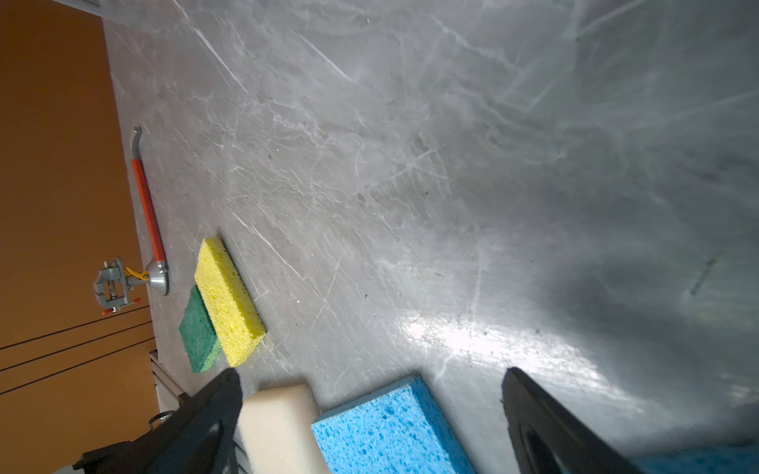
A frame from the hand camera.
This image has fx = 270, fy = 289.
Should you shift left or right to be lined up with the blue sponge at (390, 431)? right
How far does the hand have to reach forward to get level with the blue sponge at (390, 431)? 3.4 centimeters
